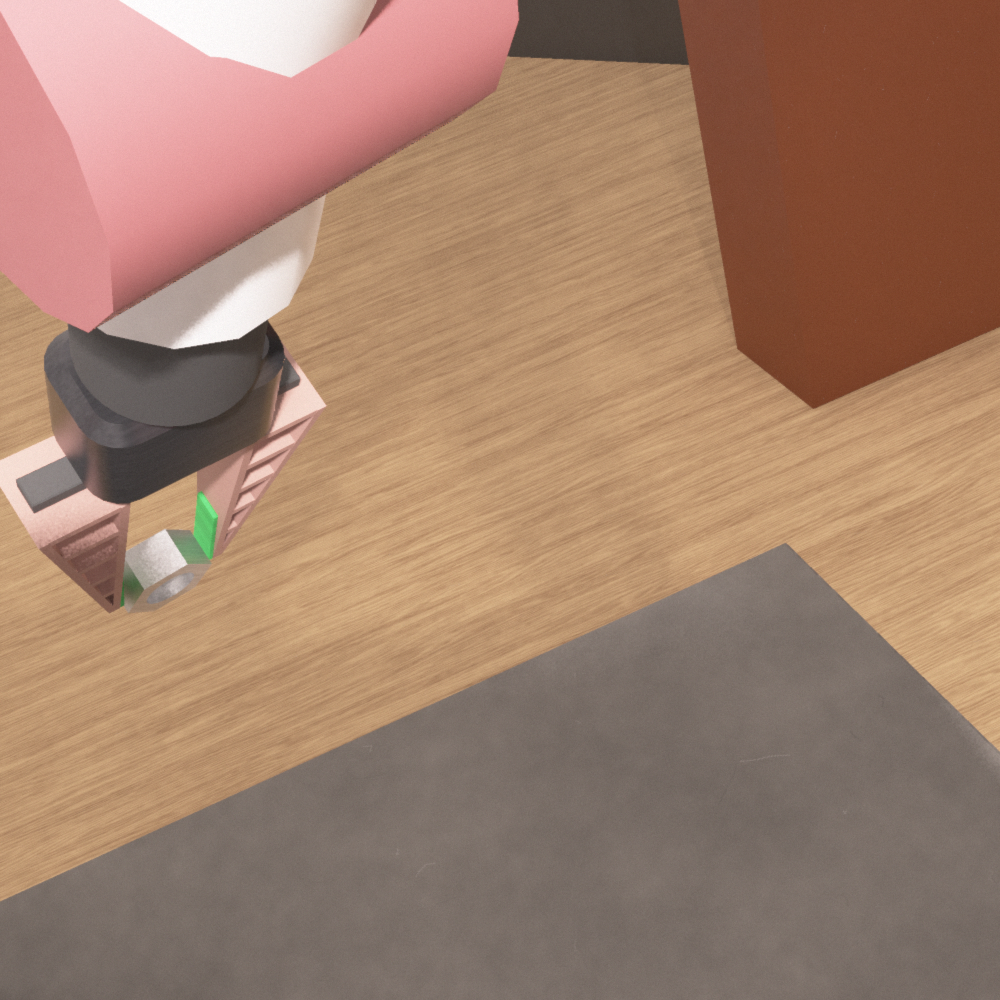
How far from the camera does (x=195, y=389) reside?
1.079 ft

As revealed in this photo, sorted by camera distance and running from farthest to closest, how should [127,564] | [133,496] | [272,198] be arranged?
[127,564]
[133,496]
[272,198]

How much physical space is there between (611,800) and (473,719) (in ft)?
0.270

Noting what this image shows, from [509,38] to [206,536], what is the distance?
29.0cm

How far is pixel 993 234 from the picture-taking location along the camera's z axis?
192.0 centimetres

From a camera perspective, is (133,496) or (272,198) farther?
(133,496)

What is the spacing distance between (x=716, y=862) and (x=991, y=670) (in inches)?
43.68

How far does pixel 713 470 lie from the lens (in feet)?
6.270

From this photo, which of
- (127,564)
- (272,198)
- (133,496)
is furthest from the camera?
(127,564)

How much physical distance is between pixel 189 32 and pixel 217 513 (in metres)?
0.293

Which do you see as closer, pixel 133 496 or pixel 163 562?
pixel 133 496

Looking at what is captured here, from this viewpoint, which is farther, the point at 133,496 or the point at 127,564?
the point at 127,564

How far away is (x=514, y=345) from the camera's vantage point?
93.20 inches

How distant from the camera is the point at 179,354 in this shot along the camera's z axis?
0.311m

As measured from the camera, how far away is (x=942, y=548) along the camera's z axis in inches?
65.18

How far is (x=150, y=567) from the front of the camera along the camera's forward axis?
49.1cm

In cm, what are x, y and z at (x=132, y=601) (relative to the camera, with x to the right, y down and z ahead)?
(-14.1, 3.9, 49.6)

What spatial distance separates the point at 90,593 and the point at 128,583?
4.0cm

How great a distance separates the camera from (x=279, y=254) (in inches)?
10.98

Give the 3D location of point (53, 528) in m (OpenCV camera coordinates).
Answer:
(-0.132, 0.008, 0.382)

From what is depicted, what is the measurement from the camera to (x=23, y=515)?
381mm

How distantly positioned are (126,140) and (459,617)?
1.604 meters

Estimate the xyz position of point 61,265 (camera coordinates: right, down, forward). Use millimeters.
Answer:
(-78, -42, 230)
